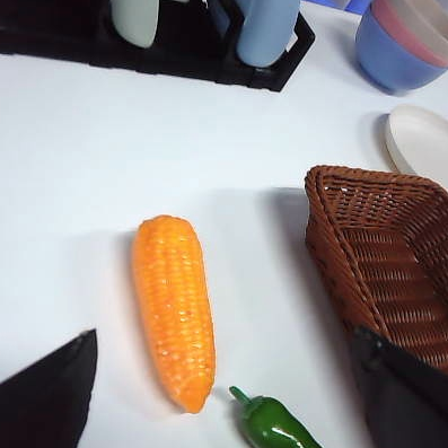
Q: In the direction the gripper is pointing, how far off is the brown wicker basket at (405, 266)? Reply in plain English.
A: Along the tool axis, the brown wicker basket at (405, 266) sits beyond the tool tip by 34cm.
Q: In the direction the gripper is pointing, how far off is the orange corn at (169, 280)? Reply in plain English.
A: Along the tool axis, the orange corn at (169, 280) sits beyond the tool tip by 19cm.
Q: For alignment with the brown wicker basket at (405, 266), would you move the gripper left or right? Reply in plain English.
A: The brown wicker basket at (405, 266) is positioned to the gripper's right.
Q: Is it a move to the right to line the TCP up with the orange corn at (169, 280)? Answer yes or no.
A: No.
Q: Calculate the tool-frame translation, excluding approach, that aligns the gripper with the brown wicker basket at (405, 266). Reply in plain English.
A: The alignment correction needed for the brown wicker basket at (405, 266) in the gripper frame is 17cm to the right and 12cm down.
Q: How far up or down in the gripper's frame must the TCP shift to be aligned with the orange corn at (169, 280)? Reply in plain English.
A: The up/down move of the end effector in its own frame that lines it up with the orange corn at (169, 280) is 7cm down.
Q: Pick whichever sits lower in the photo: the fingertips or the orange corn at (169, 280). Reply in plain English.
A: In the photo, the fingertips appear lower than the orange corn at (169, 280).
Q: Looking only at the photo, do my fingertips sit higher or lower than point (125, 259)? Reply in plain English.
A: The fingertips are lower in the photo.
